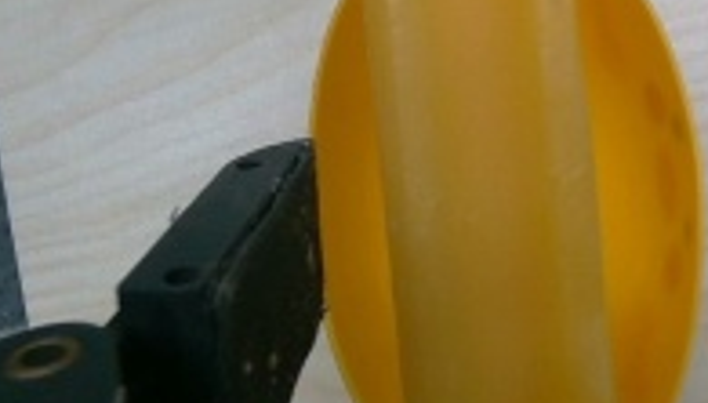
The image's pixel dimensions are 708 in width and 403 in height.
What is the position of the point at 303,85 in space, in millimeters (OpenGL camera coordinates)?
(-13, 32, -222)

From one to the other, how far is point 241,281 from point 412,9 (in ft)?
0.156

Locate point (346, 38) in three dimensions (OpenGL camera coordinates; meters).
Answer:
(-0.001, 0.035, -0.168)

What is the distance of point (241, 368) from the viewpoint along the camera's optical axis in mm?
77

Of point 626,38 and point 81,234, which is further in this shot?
point 81,234

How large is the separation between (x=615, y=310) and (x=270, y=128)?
0.344 ft

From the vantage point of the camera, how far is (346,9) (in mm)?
165

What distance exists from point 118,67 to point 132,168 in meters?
0.029

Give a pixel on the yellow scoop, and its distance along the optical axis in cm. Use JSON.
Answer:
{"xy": [506, 226], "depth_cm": 10.4}

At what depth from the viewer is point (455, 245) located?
106 millimetres

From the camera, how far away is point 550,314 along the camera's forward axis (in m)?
0.103

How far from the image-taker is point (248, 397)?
0.257 ft

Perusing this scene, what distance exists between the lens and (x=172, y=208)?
0.228m

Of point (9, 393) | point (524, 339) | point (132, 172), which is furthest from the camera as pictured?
point (132, 172)

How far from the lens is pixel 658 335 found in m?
0.157

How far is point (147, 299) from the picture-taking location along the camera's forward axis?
7.2 centimetres

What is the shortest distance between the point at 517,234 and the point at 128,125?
0.508 ft

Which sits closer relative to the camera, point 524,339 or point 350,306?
point 524,339
